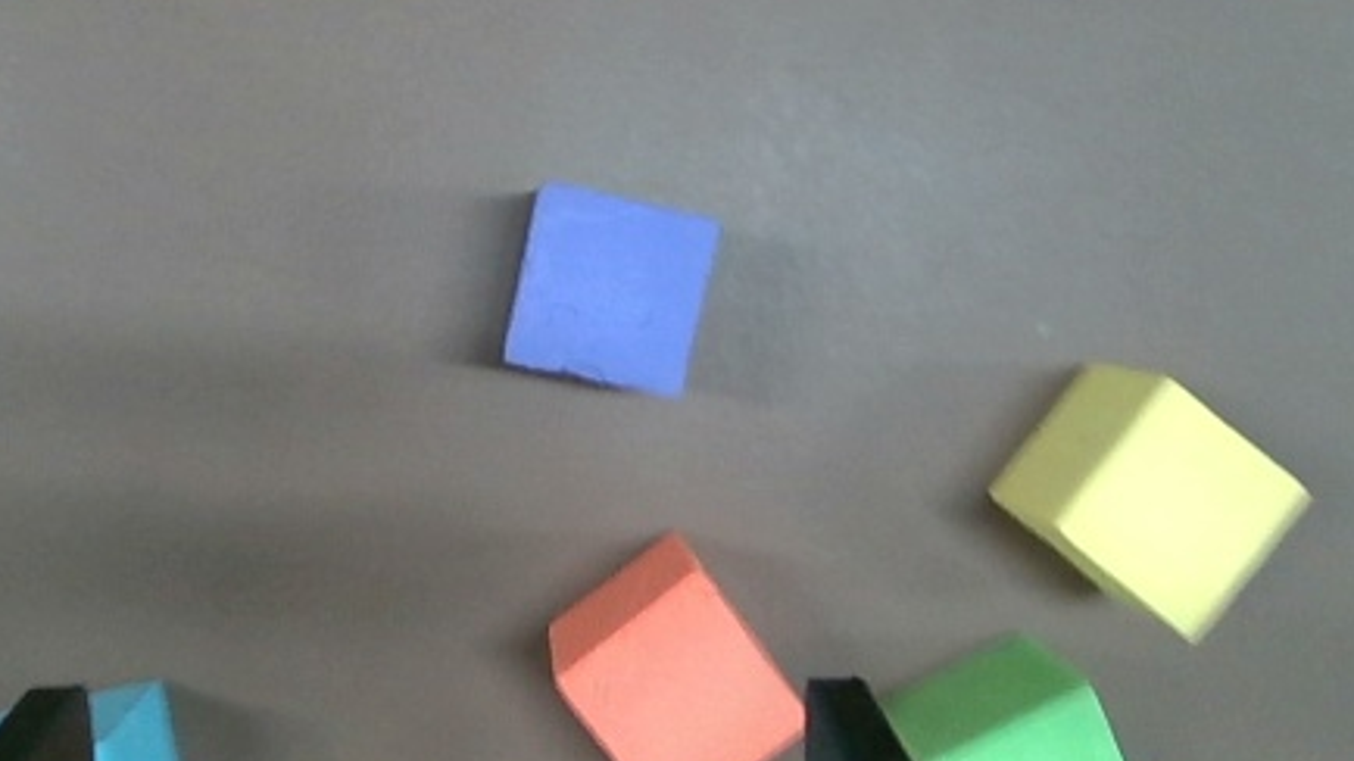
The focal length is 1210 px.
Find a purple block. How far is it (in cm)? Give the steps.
Position in the image: (619, 269)
Opposite edges: (593, 383), (631, 199)
Apparent size = √((631 − 593)² + (383 − 199)²) = 188 px
True size ≈ 6.0 cm
Depth = focal length × true size / apparent size = 1210 × 6.0 / 188 = 38.6 cm
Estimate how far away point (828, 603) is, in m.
0.445
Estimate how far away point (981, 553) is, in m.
0.445
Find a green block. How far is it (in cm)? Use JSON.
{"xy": [1006, 734], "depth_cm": 38.2}
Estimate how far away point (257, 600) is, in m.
0.443
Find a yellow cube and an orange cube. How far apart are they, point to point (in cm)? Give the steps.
Yellow cube: at (1137, 484), depth ≈ 38.6 cm
Orange cube: at (659, 665), depth ≈ 38.6 cm
Difference in the image plane ≈ 16.4 cm
Depth difference = 38.6 − 38.6 = 0.0 cm
Straight-line distance = √(difference in the image plane² + depth difference²) = √(16.4² + 0.0²) = 16.4 cm
